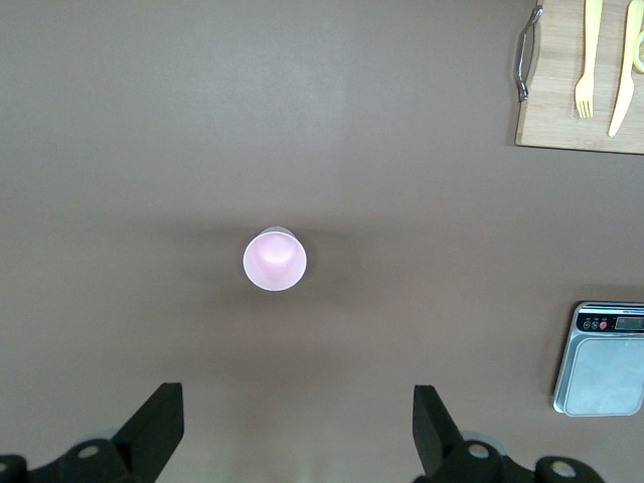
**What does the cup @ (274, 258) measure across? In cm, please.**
8.5 cm

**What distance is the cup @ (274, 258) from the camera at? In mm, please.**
550 mm

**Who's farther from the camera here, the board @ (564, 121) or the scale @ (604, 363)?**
the scale

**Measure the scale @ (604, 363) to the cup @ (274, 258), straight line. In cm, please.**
56.3 cm

